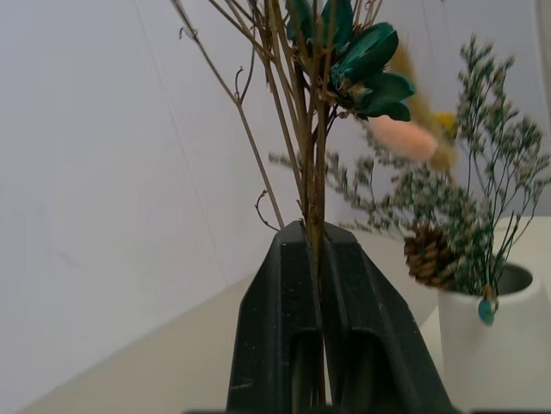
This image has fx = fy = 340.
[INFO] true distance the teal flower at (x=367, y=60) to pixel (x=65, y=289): 56.2 cm
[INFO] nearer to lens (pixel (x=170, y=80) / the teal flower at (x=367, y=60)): the teal flower at (x=367, y=60)
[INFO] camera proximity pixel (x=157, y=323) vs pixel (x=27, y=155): pixel (x=27, y=155)
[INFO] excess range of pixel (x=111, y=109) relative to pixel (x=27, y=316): 8.9 cm
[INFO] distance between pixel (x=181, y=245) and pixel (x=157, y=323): 14.3 cm
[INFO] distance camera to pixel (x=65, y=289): 50.5 cm
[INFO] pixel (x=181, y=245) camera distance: 62.8 cm
